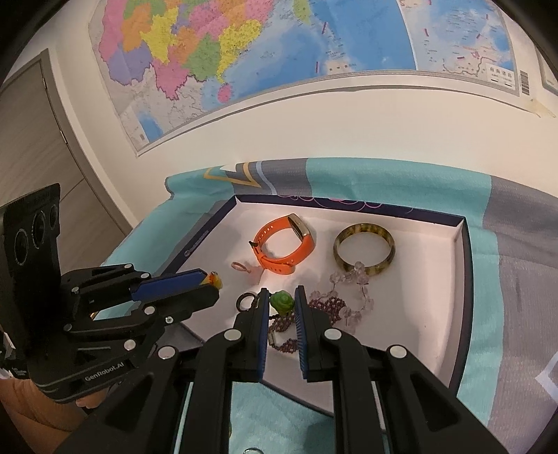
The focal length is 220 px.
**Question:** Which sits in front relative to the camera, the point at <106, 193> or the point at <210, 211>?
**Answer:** The point at <210, 211>.

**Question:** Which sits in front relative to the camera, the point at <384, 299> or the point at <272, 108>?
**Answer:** The point at <384, 299>.

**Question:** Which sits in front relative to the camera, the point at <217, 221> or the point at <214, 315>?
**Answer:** The point at <214, 315>.

